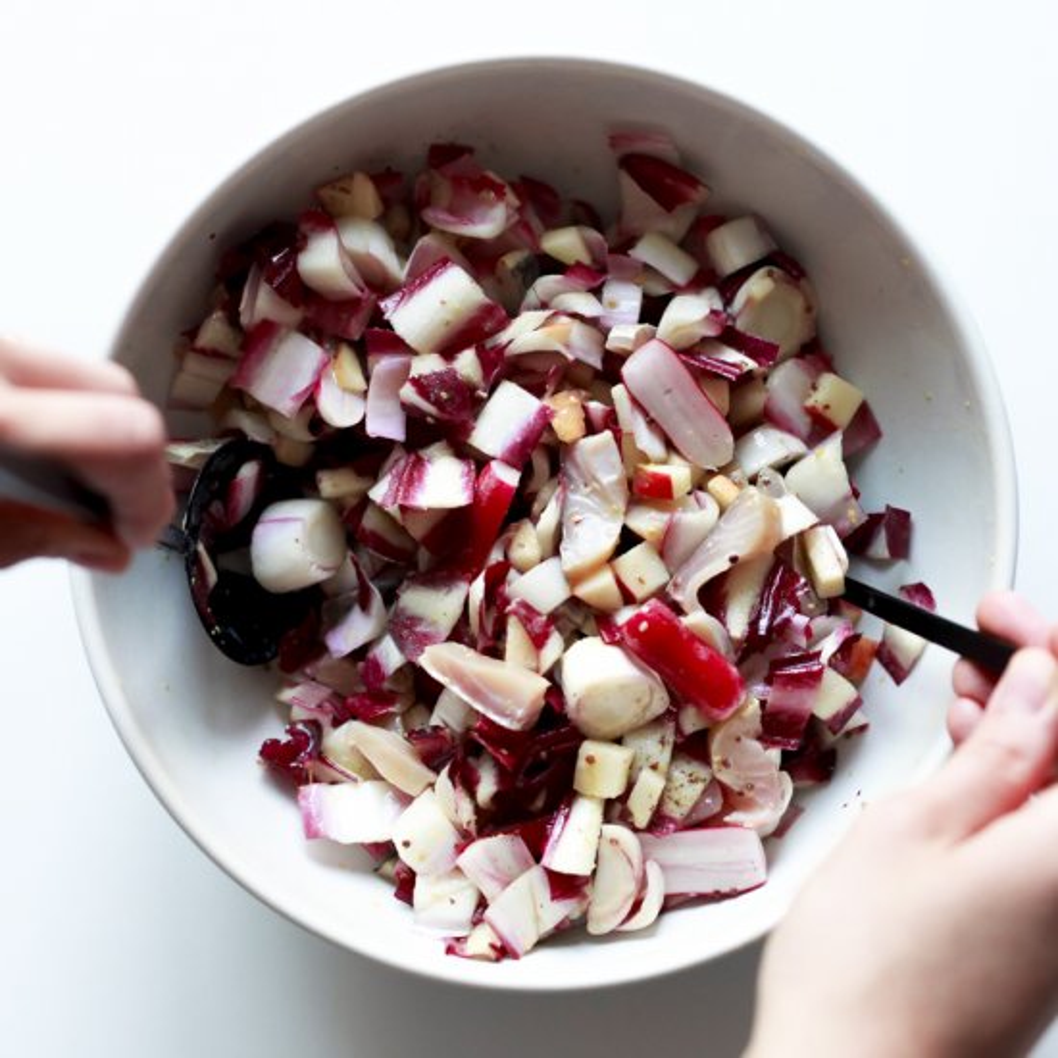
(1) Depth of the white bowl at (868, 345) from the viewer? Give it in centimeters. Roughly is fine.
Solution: 63 centimeters or so.
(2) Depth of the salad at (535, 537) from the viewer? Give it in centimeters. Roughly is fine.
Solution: 61 centimeters or so.
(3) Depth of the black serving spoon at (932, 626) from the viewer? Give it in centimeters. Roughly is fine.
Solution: 58 centimeters or so.
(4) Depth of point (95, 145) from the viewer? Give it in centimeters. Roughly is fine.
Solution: 67 centimeters or so.
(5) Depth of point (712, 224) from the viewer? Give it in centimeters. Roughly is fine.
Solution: 63 centimeters or so.
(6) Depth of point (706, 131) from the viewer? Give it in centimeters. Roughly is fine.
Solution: 61 centimeters or so.
